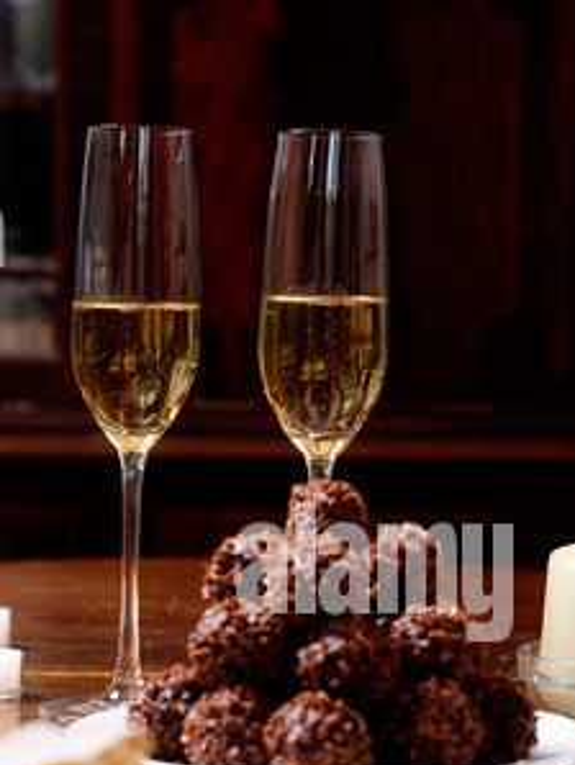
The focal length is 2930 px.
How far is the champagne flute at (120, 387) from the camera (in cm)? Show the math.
Edges: (150, 125), (109, 705)
Real size ≈ 21.0 cm
Apparent size = √((150 − 109)² + (705 − 125)²) = 581 px
Depth = focal length × real size ÷ apparent size = 2930 × 21.0 ÷ 581 = 105.9 cm
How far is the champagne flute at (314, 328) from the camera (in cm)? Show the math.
Edges: (323, 130), (323, 479)
Real size ≈ 12.8 cm
Apparent size = 479 − 130 = 349 px
Depth = focal length × real size ÷ apparent size = 2930 × 12.8 ÷ 349 = 107.5 cm
